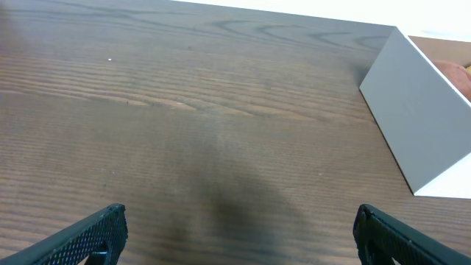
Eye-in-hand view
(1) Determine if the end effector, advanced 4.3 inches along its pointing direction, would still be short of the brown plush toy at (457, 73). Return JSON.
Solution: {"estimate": true}
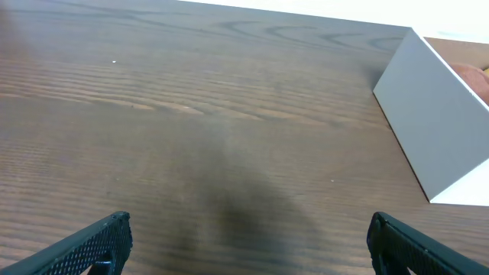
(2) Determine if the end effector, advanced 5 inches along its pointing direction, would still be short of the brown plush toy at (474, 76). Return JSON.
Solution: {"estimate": true}
